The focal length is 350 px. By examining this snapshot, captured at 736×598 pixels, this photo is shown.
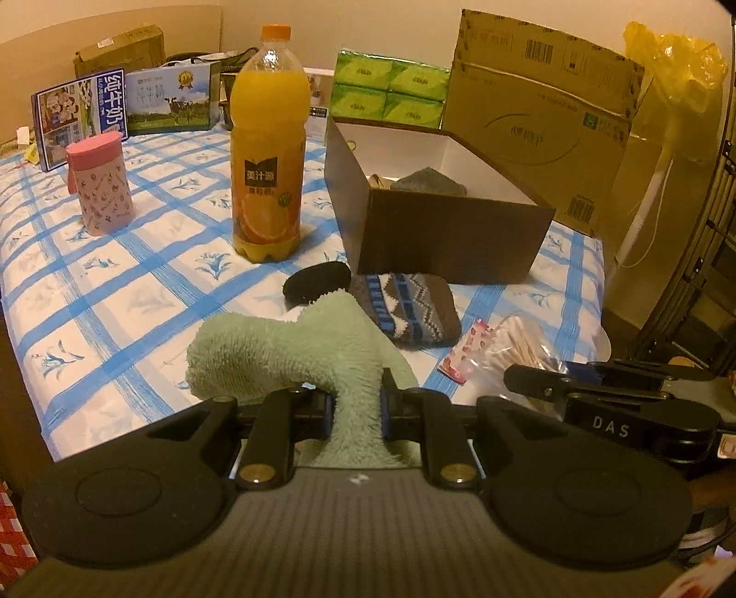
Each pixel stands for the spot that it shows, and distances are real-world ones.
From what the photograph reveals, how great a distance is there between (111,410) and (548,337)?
0.454 m

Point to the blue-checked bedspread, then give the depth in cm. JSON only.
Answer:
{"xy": [115, 285], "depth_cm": 32.4}

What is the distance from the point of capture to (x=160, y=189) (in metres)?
0.515

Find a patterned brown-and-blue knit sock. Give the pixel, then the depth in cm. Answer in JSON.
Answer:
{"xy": [410, 304], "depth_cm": 34.2}

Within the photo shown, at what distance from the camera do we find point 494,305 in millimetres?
388

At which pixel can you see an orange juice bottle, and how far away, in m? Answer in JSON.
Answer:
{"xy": [269, 152], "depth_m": 0.323}

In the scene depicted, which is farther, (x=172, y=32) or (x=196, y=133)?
(x=172, y=32)

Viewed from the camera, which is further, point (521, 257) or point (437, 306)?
point (521, 257)

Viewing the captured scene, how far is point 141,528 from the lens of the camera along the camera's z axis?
37mm

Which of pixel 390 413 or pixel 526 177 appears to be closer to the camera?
pixel 390 413

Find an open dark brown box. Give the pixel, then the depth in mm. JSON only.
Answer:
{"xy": [442, 230], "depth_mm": 356}

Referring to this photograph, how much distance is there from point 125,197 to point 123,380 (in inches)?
12.08

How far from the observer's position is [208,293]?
0.344 m

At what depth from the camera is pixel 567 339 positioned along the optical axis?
357 mm

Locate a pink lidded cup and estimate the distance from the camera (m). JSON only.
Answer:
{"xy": [99, 184], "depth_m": 0.356}

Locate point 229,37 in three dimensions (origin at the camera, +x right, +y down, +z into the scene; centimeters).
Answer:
(-73.7, -143.8, 144.4)

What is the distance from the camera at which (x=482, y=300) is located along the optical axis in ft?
1.287

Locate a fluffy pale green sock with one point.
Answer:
(295,350)

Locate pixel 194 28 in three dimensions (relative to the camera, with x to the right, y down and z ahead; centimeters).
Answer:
(-89.3, -142.2, 128.4)

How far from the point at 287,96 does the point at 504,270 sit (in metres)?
0.331

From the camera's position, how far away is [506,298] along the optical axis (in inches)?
15.49

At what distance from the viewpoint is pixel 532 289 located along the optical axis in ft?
1.429

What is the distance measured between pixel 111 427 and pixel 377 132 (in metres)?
0.608
